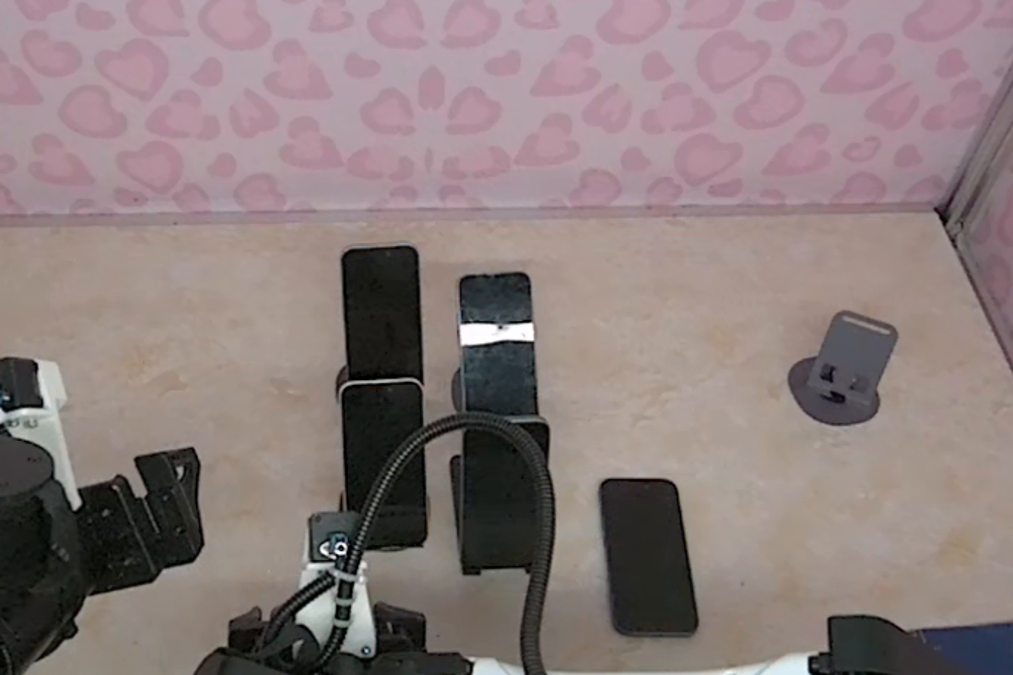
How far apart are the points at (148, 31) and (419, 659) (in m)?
0.724
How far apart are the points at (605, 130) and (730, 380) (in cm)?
29.7
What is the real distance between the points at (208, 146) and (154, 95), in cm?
8.5
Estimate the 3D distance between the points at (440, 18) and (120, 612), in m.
0.626
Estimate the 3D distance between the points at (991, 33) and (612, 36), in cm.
37.3
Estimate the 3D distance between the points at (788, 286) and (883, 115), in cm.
20.8
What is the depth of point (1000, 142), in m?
1.181
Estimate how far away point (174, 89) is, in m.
1.129
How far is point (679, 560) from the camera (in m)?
0.954
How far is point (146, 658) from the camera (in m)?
0.911
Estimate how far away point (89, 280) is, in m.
1.193
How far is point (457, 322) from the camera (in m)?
1.022
